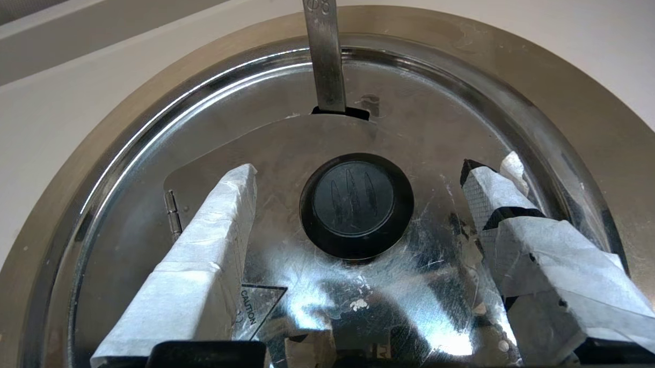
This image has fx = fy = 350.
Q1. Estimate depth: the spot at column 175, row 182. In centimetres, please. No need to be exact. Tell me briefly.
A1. About 18 centimeters from the camera.

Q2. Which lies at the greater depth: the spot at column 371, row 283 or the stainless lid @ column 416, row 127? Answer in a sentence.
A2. The stainless lid @ column 416, row 127 lies farther out.

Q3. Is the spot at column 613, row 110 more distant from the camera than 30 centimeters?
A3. No.

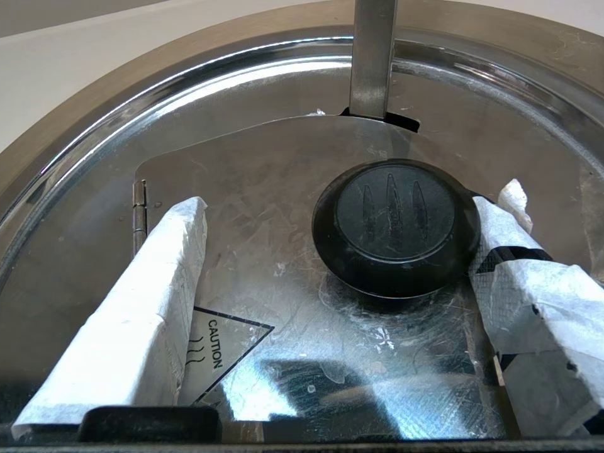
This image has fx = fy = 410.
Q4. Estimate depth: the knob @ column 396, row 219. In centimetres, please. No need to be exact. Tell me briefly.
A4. About 10 centimeters from the camera.

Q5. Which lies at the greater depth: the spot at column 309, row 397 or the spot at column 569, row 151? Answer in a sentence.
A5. The spot at column 569, row 151 lies farther out.

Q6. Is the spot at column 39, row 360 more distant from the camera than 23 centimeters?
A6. No.

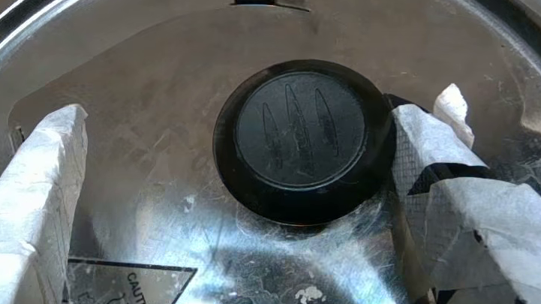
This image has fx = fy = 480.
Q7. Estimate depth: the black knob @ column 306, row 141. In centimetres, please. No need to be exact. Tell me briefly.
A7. About 12 centimeters from the camera.

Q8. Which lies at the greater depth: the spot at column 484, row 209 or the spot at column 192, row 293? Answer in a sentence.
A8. The spot at column 192, row 293 lies farther out.

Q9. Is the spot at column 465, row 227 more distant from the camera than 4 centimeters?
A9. Yes.

